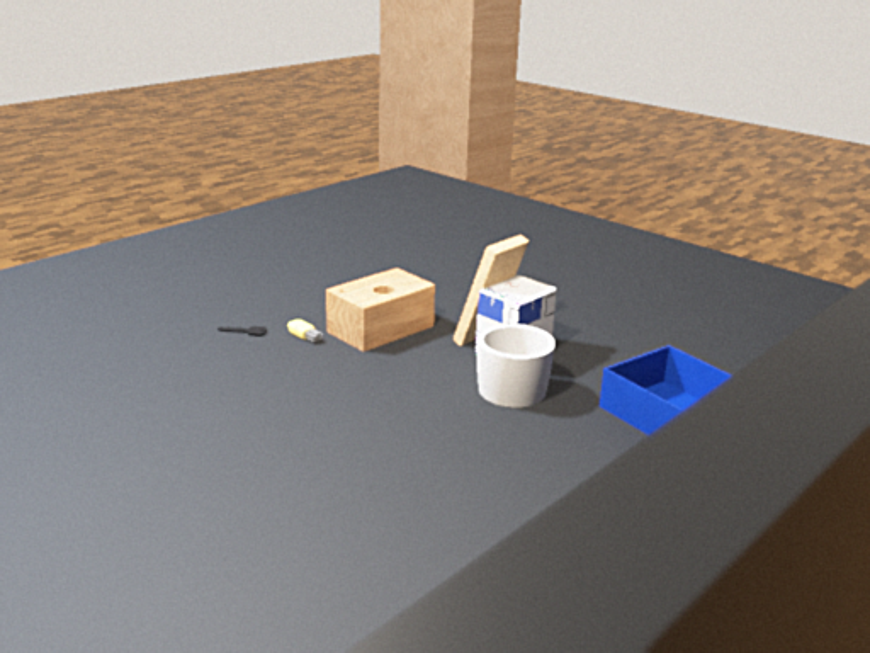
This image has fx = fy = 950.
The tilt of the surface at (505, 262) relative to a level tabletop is 71°.
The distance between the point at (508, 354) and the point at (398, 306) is 135mm.
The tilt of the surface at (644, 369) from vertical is 0°.
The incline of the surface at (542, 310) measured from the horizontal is 90°.
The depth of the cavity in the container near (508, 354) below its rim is 50mm.
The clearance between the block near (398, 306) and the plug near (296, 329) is 16mm.
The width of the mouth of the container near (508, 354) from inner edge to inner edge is 62mm.
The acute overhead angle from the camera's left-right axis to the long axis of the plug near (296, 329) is 45°.
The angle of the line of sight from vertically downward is 65°.
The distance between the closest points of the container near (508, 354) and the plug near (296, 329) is 180mm.
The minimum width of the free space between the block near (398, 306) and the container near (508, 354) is 119mm.
